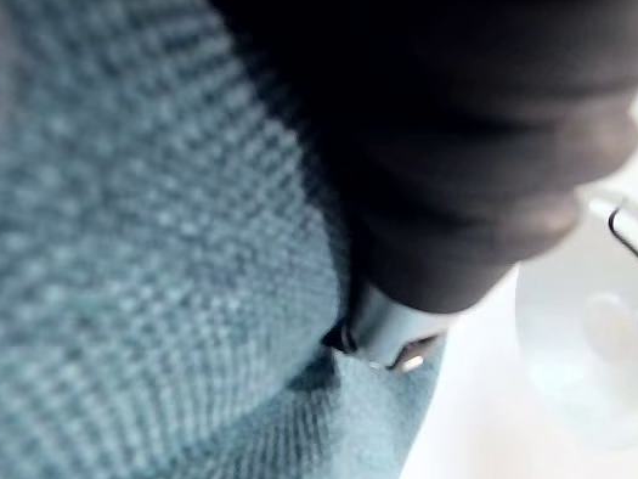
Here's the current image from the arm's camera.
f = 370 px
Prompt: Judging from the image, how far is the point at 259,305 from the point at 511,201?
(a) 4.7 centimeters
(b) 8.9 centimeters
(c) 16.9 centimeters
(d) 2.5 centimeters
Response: (a)

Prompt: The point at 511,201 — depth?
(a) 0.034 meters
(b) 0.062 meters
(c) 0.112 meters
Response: (b)

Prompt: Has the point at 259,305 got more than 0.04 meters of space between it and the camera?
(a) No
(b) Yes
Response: (b)

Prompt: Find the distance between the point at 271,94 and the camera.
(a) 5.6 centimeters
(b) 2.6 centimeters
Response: (a)

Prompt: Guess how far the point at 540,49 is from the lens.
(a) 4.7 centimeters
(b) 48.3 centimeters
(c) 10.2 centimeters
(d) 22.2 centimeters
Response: (a)

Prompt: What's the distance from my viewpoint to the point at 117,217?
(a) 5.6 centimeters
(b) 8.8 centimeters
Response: (a)

